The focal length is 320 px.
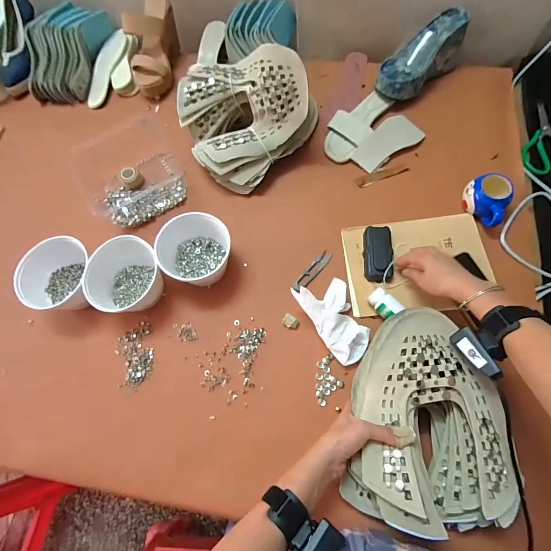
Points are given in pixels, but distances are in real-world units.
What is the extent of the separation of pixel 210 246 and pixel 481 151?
2.015 ft

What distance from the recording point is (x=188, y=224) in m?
0.61

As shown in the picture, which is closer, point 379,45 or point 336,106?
point 336,106

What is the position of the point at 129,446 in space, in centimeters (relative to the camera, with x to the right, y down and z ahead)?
(-22.9, 27.1, 49.0)

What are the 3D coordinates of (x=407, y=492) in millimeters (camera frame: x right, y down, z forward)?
(161, 266, 369)

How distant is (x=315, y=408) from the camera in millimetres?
506

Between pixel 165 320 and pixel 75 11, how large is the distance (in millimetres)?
817

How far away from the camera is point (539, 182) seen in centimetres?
70.1

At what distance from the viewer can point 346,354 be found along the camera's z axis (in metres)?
0.51

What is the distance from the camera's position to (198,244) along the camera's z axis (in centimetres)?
62.0

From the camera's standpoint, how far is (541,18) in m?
0.77

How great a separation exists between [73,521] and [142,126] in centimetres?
139.4

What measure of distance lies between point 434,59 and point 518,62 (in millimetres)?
281

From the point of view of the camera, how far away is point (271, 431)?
0.49 meters

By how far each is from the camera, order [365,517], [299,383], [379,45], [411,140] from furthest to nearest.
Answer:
[379,45]
[411,140]
[299,383]
[365,517]

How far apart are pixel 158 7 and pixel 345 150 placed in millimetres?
565

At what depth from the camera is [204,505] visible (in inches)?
17.23

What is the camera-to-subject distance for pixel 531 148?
2.465 ft

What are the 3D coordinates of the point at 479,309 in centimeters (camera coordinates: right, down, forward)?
(26.7, 4.6, 40.9)

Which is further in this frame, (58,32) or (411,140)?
(58,32)

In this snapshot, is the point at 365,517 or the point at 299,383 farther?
the point at 299,383

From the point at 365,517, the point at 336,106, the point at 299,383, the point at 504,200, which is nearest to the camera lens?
the point at 365,517

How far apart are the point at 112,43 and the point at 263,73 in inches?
20.05
